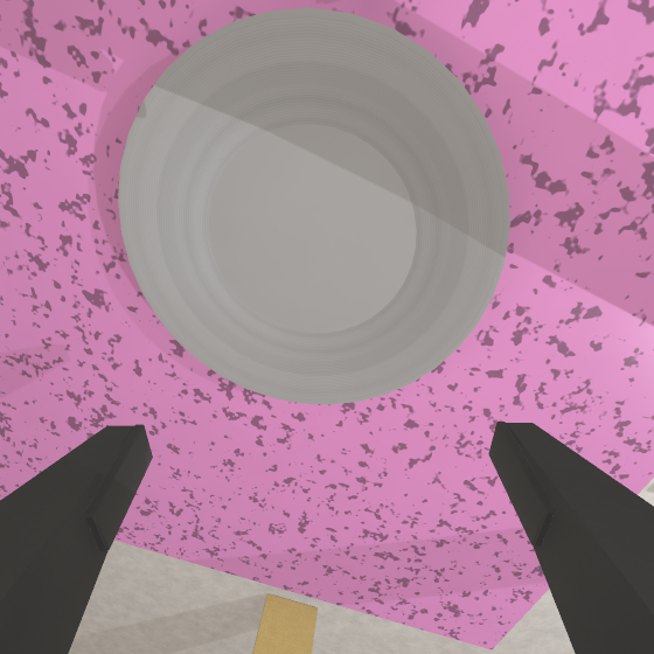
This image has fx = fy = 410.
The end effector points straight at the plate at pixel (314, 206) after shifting zero centimetres left and three centimetres up.
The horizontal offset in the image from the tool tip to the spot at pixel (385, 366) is four centimetres right.
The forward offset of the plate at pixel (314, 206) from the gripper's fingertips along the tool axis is seventeen centimetres.
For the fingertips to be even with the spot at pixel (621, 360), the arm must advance fourteen centimetres.
